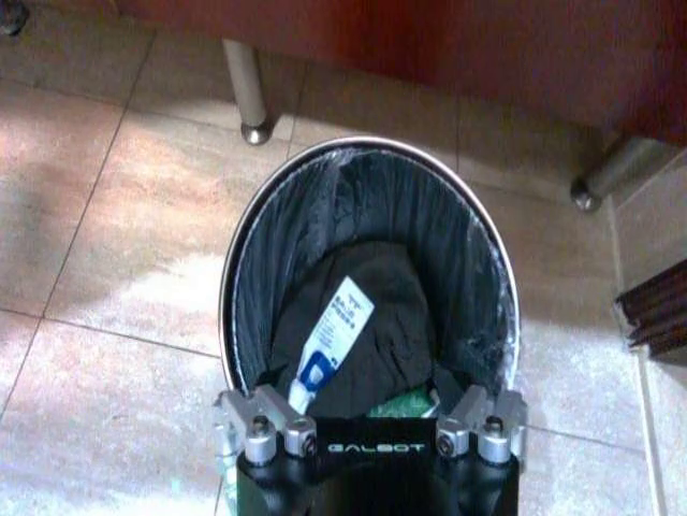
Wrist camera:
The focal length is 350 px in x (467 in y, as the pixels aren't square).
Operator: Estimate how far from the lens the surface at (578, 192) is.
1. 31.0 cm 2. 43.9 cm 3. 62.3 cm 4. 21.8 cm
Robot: 3. 62.3 cm
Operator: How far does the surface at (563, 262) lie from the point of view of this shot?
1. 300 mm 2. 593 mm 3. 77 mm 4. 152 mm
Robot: 2. 593 mm
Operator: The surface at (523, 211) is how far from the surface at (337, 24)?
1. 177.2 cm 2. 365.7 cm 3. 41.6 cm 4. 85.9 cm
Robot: 3. 41.6 cm
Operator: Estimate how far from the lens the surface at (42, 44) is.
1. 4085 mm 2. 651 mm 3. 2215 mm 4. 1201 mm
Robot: 2. 651 mm
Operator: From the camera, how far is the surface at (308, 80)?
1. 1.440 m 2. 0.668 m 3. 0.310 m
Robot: 2. 0.668 m
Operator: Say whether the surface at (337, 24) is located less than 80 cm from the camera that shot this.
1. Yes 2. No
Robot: 1. Yes
